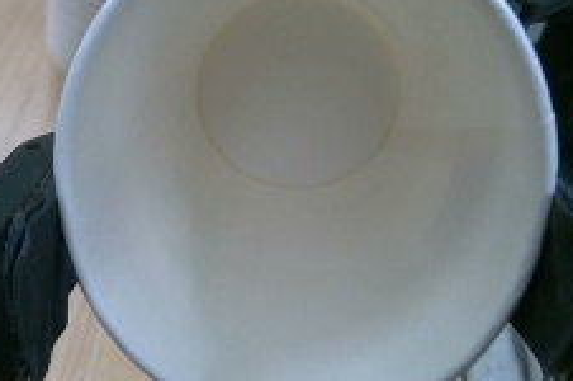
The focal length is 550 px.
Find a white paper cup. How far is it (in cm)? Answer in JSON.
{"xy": [308, 140], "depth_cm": 12.7}
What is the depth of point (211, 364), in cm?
8.7
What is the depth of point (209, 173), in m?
0.123
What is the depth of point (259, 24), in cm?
11.3
